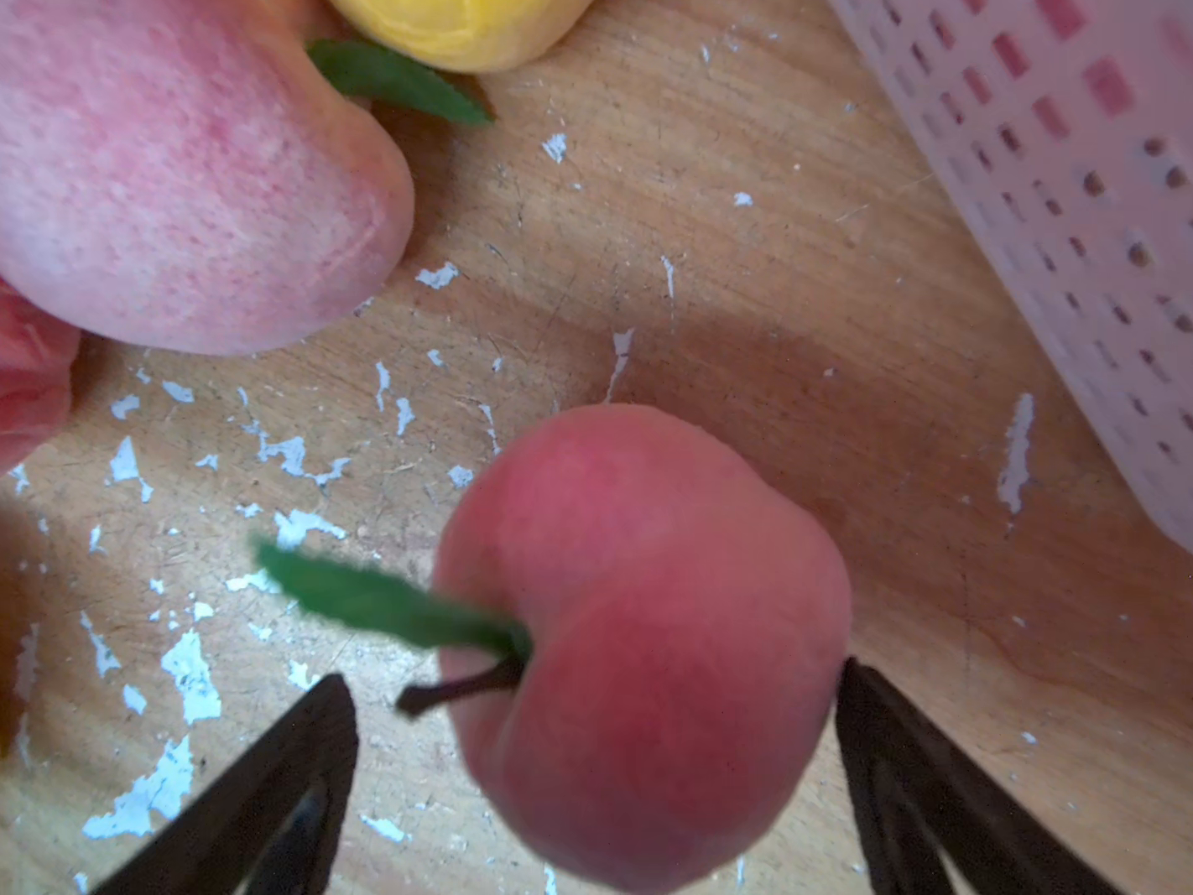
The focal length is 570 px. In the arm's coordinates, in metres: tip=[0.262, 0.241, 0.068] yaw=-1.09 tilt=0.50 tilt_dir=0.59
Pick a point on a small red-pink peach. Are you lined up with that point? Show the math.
Small red-pink peach: at (643, 640)
Where the gripper would land: (601, 702)
Gap right in the picture: about 0.007 m
Gap up in the picture: about 0.017 m
Picture right, in the arm's axes = (cos(yaw), sin(yaw)) = (cos(-1.09), sin(-1.09)) = (0.462, -0.887)
Picture up, in the arm's axes = (-sin(yaw), cos(yaw)) = (0.887, 0.462)
Move = gap right * picture right + gap up * picture up = 0.007 * (0.462, -0.887) + 0.017 * (0.887, 0.462) = (0.018, 0.002) m
New position = tip + move = (0.262, 0.241) + (0.018, 0.002) = (0.280, 0.243) m
Length of the move = sqrt(0.018^2 + 0.002^2) = 0.018 m
Lined up (within 0.02 m)? 0.018 < 0.02, so yes
